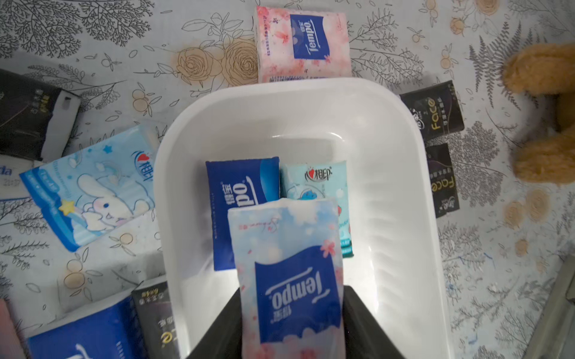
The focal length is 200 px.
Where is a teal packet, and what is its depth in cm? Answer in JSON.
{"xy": [310, 181], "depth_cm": 14.8}
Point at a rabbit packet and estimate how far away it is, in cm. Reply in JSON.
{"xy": [90, 190], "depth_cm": 12.5}
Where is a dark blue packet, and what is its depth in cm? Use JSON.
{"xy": [244, 181], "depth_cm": 13.9}
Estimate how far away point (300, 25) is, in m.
0.15
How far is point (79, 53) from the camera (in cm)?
14.9
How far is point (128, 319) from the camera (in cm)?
13.4
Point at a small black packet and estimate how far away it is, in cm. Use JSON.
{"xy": [432, 103], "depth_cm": 18.5}
